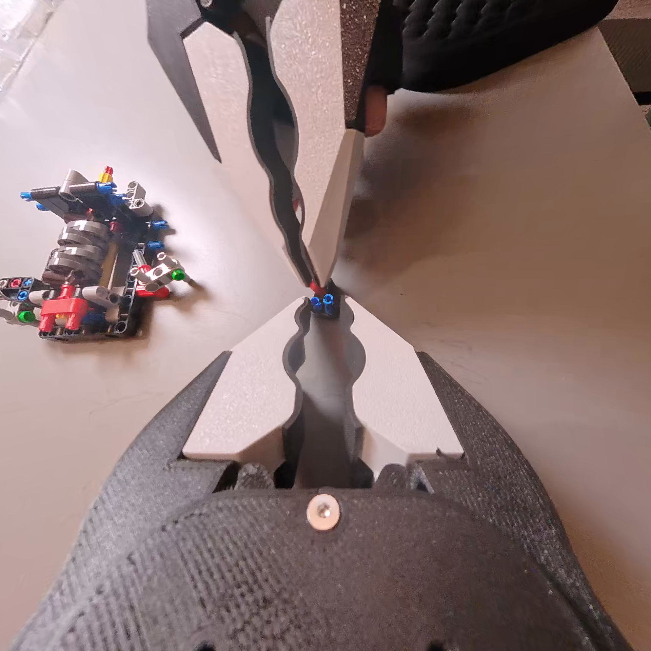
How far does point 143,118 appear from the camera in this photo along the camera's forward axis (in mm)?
221

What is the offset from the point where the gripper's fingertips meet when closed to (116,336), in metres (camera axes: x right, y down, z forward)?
(-0.124, 0.021, 0.009)

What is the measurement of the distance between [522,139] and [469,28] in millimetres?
84

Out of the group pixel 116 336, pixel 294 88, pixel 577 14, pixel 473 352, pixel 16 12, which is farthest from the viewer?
pixel 16 12

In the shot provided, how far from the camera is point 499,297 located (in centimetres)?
14.8

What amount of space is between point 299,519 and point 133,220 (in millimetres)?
202

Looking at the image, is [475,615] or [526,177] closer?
[475,615]

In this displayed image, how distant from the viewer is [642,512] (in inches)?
4.49

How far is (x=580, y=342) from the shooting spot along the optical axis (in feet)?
0.45

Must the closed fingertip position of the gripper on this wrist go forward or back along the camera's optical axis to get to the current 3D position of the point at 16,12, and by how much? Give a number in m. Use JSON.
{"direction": "forward", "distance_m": 0.116}

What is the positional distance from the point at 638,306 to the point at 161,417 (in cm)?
21.4

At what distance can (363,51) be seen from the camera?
0.269 ft

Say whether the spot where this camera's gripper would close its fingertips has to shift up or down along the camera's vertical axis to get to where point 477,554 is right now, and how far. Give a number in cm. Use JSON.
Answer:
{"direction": "down", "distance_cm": 5.2}

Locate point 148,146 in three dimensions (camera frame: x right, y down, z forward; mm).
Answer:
(-137, -139, 211)

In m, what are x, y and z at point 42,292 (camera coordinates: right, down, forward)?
(-0.154, -0.018, 0.149)

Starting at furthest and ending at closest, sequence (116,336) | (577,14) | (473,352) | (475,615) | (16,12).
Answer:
(16,12)
(577,14)
(116,336)
(473,352)
(475,615)

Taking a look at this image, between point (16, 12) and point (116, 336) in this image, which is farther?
point (16, 12)

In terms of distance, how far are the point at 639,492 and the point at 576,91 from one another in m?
0.24

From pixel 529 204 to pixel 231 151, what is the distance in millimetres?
166

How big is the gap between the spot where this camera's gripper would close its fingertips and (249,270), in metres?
0.05

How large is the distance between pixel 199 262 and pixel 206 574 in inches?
6.57

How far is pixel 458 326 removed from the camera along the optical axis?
0.478ft

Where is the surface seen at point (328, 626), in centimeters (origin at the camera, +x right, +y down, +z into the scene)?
(0.0, 4.2, 3.8)

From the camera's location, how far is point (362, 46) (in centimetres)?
8.2

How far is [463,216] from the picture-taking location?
0.16 meters

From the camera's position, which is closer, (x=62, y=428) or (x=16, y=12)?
(x=62, y=428)

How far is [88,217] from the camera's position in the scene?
160 mm
